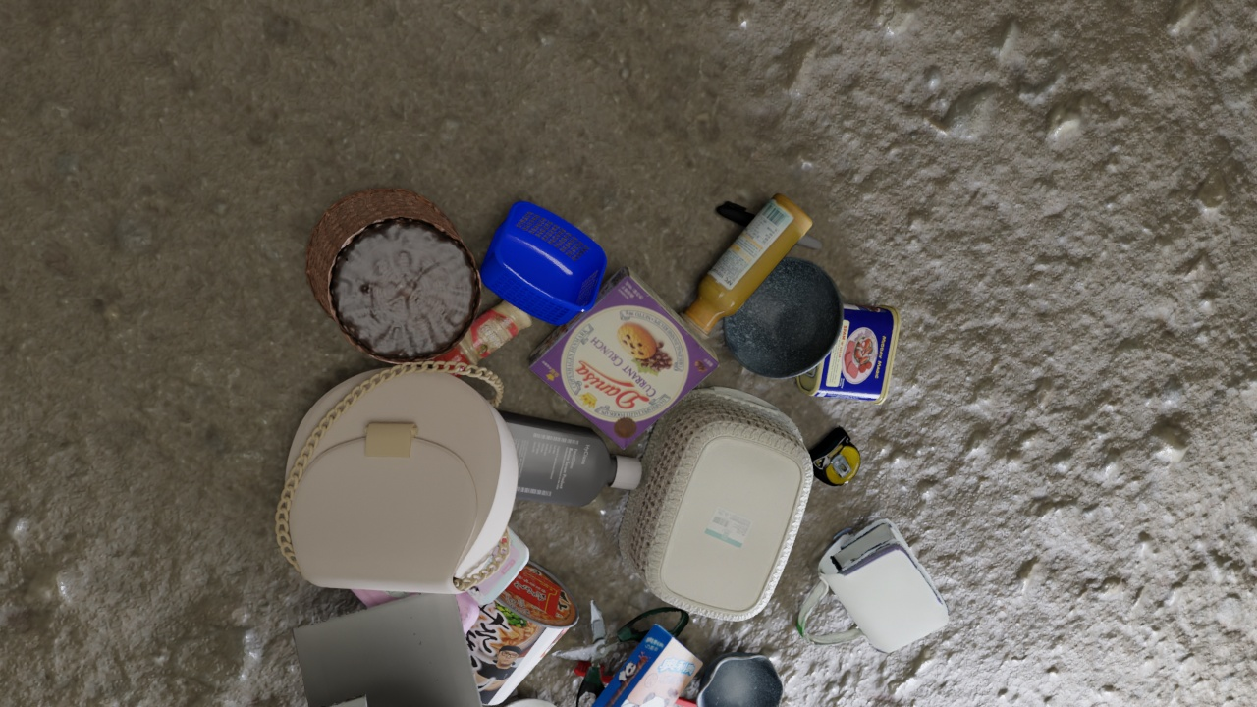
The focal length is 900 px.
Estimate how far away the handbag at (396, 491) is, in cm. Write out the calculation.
Opposite edges: (285, 477), (518, 477)
Physical size ~ 22.4 cm
Size in pixels = 518 - 285 = 233 px
Depth = focal length * physical size / size in pixels = 900 * 22.4 / 233 = 86.5 cm
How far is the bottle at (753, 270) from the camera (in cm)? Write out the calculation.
Opposite edges: (797, 206), (691, 326)
Physical size ~ 17.6 cm
Size in pixels = sqrt((797 - 691)**2 + (326 - 206)**2) = 160 px
Depth = focal length * physical size / size in pixels = 900 * 17.6 / 160 = 99.0 cm
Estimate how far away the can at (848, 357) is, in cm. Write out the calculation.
Opposite edges: (796, 377), (890, 376)
Physical size ~ 11.0 cm
Size in pixels = sqrt((890 - 796)**2 + (377 - 376)**2) = 94 px
Depth = focal length * physical size / size in pixels = 900 * 11.0 / 94 = 105.3 cm
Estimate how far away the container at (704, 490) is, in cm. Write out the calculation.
Opposite edges: (753, 395), (680, 608)
Physical size ~ 24.7 cm
Size in pixels = sqrt((753 - 680)**2 + (608 - 395)**2) = 225 px
Depth = focal length * physical size / size in pixels = 900 * 24.7 / 225 = 98.8 cm
